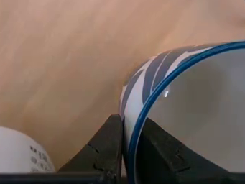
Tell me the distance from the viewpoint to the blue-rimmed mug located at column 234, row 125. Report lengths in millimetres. Approximately 134 millimetres.
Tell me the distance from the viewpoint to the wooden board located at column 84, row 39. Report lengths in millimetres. Approximately 166 millimetres.
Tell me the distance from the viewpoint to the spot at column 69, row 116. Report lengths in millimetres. Approximately 179 millimetres.
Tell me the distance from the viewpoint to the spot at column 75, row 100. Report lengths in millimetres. Approximately 177 millimetres.
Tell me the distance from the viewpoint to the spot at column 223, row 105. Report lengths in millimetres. Approximately 134 millimetres.
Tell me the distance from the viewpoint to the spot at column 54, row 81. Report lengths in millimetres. Approximately 166 millimetres.
